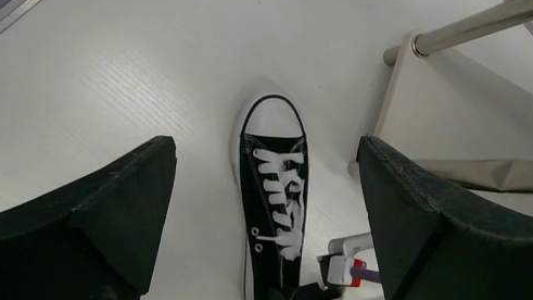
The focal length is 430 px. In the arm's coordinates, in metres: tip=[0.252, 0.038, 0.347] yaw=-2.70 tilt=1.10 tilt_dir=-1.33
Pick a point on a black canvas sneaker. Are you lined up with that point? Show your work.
Black canvas sneaker: pixel (269, 137)
Where the gripper would land if lowered vertically: (168, 164)
Error right in the picture ≈ 0.104 m
Error up in the picture ≈ 0.029 m
Picture right, in the arm's axes = (cos(yaw), sin(yaw)) = (cos(-2.70), sin(-2.70)) = (-0.904, -0.427)
Picture up, in the arm's axes = (-sin(yaw), cos(yaw)) = (0.427, -0.904)
Move = error right × picture right + error up × picture up = 0.104 × (-0.904, -0.427) + 0.029 × (0.427, -0.904) = (-0.082, -0.071) m
Target = tip + move = (0.252, 0.038) + (-0.082, -0.071) = (0.170, -0.033) m
Length of the move = √((-0.082)² + (-0.071)²) = 0.108 m
Lined up (within 0.02 m)? 0.108 ≥ 0.02, so no
